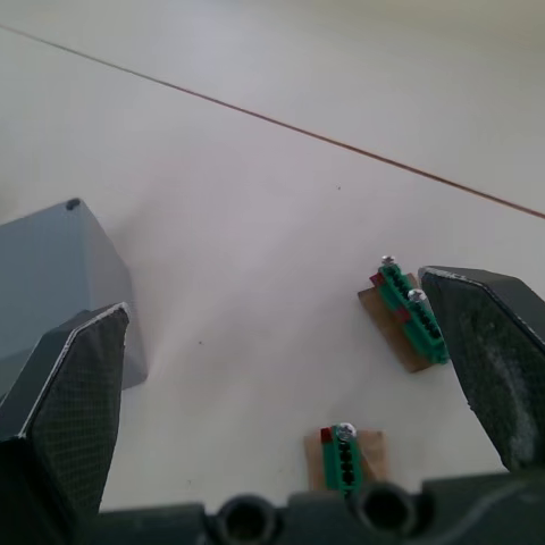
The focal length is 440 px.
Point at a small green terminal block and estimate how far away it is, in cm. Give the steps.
Pixel: (340, 449)
Edge pixels: (324, 462), (361, 458)
Size in pixels = √((361 − 324)² + (462 − 458)²) = 37 px
True size ≈ 1.3 cm
Depth = focal length × true size ÷ size in pixels = 440 × 1.3 ÷ 37 = 15.5 cm
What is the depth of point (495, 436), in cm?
7.7
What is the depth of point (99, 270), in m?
0.180
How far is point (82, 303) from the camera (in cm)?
15.7
